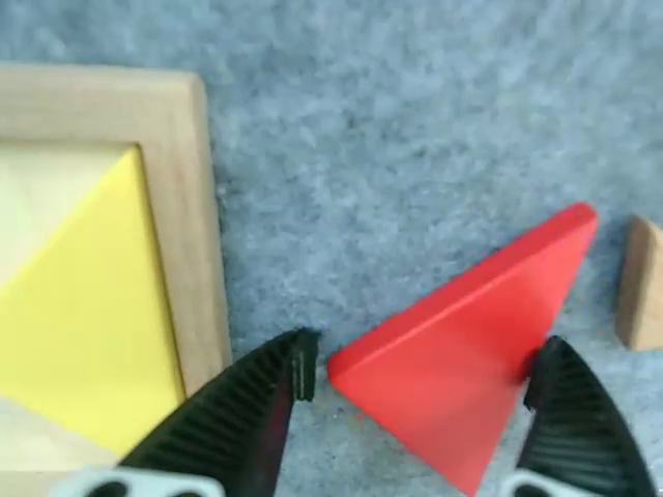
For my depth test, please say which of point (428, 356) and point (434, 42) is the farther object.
It would be point (428, 356).
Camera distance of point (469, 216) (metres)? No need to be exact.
The camera is 0.11 metres from point (469, 216).
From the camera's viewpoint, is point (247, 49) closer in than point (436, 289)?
yes
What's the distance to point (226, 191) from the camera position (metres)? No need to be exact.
The camera is 0.10 metres from point (226, 191).
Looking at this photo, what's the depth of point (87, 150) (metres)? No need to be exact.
I'd say 0.09 metres.
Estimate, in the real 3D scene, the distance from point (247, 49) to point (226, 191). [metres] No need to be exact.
0.03 metres or so.
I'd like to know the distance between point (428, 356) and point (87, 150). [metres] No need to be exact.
My estimate is 0.09 metres.
